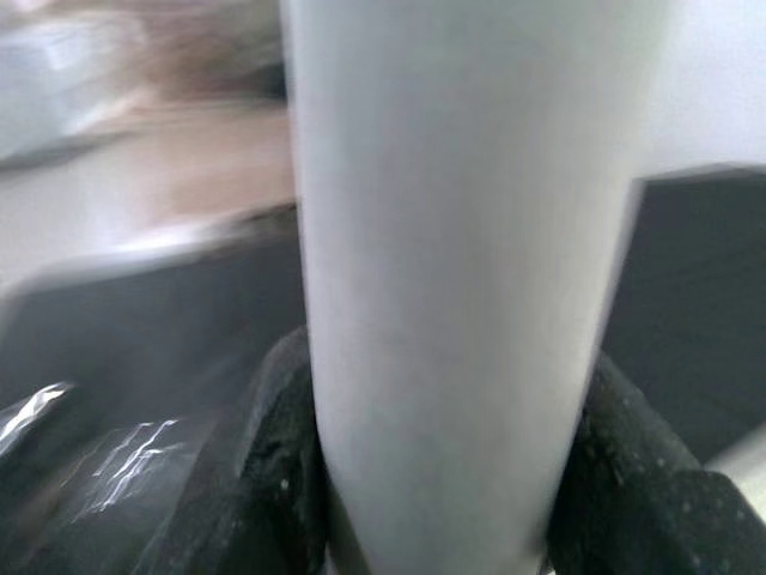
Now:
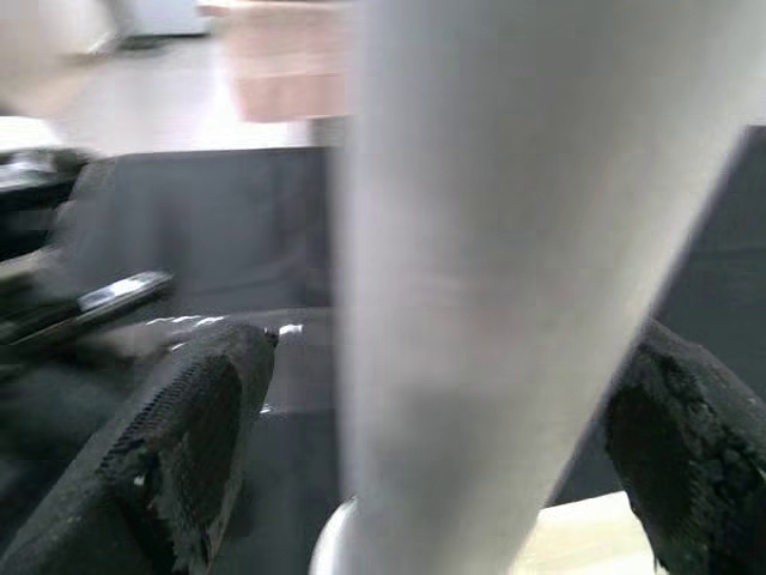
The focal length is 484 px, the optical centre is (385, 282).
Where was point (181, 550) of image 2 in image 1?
moved
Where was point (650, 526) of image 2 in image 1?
on the gripper
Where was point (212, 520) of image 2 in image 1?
on the gripper
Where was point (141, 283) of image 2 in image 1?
[51, 394]
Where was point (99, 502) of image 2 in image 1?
on the gripper
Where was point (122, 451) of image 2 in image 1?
on the gripper
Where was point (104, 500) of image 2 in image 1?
on the gripper
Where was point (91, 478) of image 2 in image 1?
on the gripper
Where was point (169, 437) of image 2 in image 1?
on the gripper
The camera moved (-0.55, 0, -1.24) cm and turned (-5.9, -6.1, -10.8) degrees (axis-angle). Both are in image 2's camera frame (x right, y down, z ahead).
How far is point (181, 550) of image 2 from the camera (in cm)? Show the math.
Match in image 1: it moved, so can't triangulate
Estimated depth ≈ 6.3 cm
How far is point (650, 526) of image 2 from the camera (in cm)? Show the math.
Match in image 1: it moves with the camera, so can't triangulate
Estimated depth ≈ 7.1 cm
